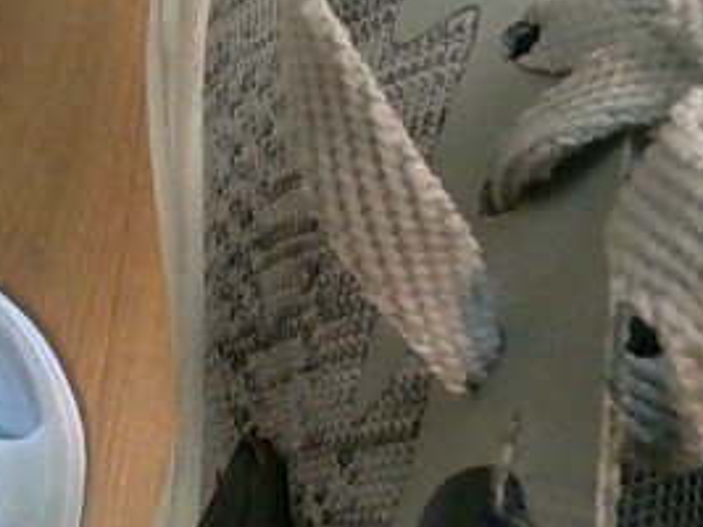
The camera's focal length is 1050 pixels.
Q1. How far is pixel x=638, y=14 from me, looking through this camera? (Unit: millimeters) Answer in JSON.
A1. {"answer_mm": 76}

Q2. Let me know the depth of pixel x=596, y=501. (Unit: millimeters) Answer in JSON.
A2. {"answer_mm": 64}

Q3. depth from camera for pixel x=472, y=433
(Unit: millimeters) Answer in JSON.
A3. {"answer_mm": 72}

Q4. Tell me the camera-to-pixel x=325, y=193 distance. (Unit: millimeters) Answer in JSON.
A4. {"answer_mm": 72}

